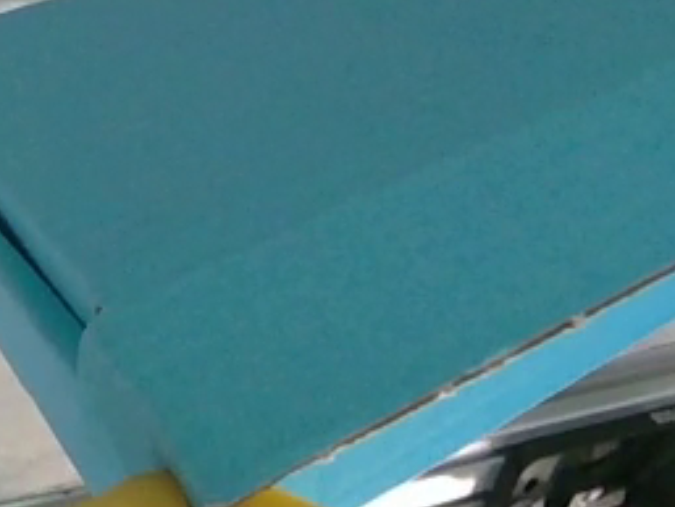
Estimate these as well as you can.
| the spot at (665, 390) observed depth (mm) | 515 |
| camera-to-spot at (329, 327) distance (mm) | 101 |
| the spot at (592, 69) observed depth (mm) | 134 |
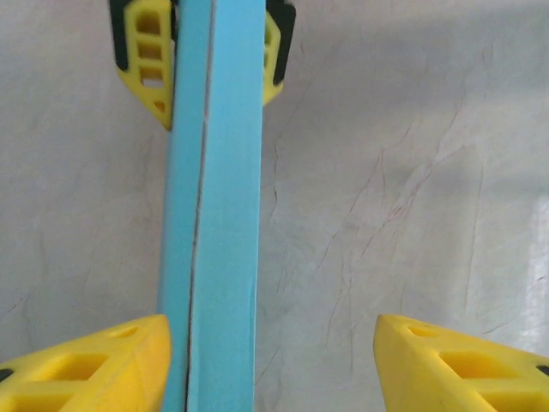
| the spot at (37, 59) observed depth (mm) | 390 |
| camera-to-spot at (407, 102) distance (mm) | 264 |
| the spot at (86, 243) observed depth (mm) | 298 |
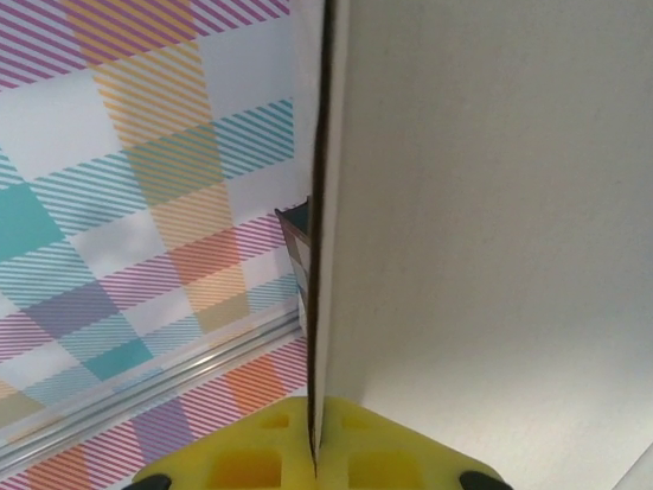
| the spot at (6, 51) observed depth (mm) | 315 |
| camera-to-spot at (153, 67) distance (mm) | 378 |
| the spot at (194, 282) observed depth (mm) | 652 |
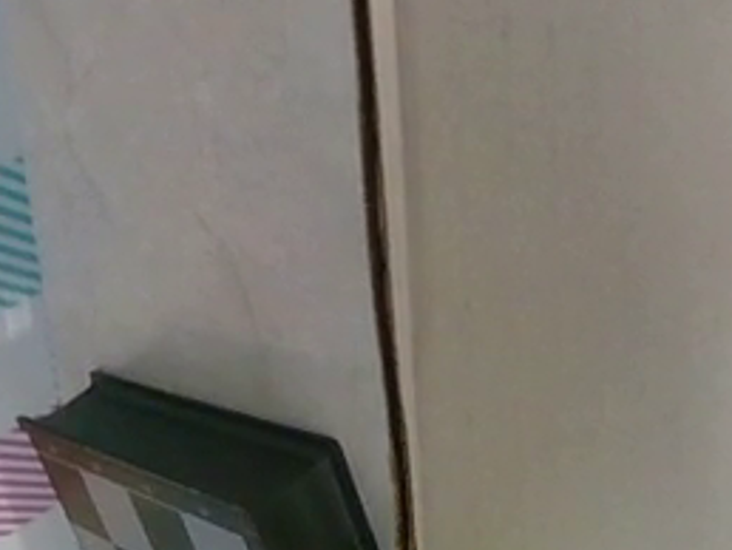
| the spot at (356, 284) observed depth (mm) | 350 |
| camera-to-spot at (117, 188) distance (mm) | 433 |
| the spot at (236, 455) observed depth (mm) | 427 |
